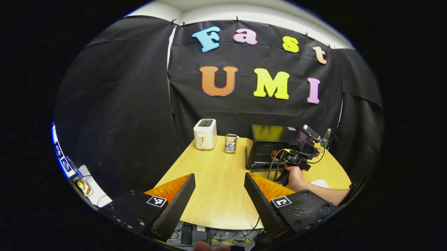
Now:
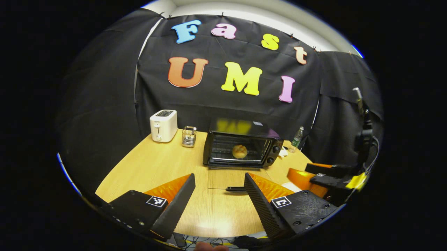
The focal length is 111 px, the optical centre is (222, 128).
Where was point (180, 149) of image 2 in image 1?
[223, 155]
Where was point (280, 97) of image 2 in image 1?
[308, 99]
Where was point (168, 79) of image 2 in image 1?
[202, 88]
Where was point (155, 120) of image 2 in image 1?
[199, 130]
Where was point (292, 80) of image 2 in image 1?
[318, 81]
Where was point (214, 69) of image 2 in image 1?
[244, 76]
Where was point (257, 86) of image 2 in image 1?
[286, 90]
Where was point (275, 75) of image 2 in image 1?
[301, 78]
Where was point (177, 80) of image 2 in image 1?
[211, 89]
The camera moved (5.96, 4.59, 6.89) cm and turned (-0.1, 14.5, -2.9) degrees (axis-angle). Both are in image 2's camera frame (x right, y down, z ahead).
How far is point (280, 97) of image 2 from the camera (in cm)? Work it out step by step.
Match in image 1: (308, 99)
Lens distortion: too large to triangulate
Depth by eye ≈ 83.3 cm
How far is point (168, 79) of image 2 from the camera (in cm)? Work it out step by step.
Match in image 1: (202, 88)
Lens distortion: too large to triangulate
Depth by eye ≈ 68.8 cm
